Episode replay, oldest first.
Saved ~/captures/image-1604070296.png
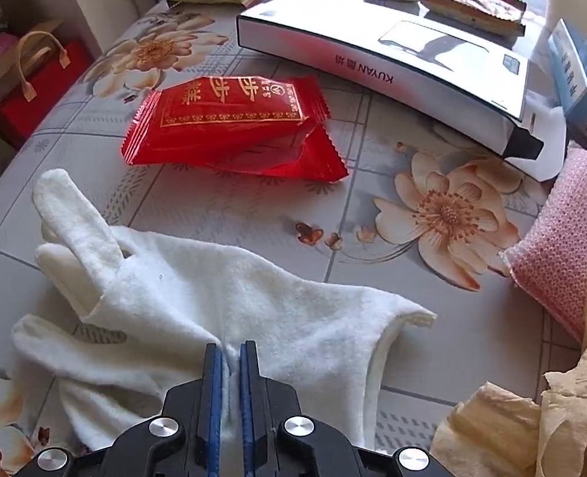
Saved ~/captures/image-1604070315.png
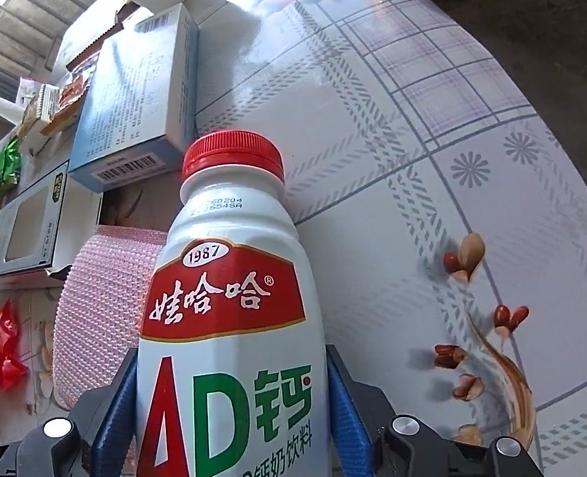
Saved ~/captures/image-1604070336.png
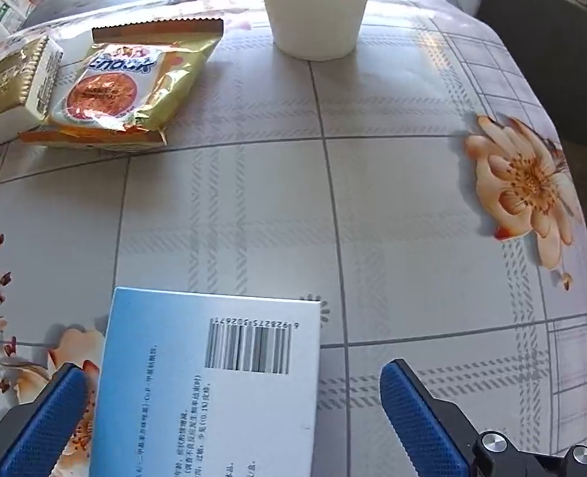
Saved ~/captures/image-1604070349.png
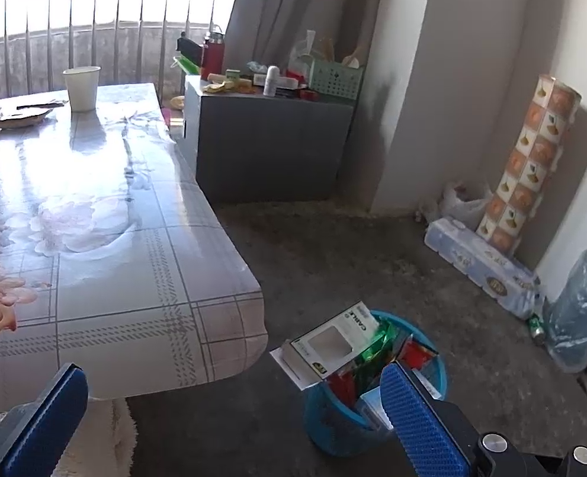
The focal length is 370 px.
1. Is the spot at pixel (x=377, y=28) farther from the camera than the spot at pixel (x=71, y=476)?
yep
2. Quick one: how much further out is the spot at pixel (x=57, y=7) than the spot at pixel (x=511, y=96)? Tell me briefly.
Around 20.5cm, I think.
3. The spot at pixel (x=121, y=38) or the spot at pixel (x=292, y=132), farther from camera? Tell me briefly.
Farther: the spot at pixel (x=121, y=38)
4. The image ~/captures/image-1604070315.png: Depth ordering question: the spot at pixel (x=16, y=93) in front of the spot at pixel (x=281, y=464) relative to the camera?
nope
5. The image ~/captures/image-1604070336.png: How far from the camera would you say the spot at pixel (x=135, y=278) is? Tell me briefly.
13.9cm.
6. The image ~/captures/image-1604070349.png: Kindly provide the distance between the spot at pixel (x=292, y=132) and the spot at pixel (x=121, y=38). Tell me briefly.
151.8cm or so.
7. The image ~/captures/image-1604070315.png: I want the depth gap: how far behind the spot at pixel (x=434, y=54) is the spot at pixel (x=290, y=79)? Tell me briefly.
About 3.3cm.
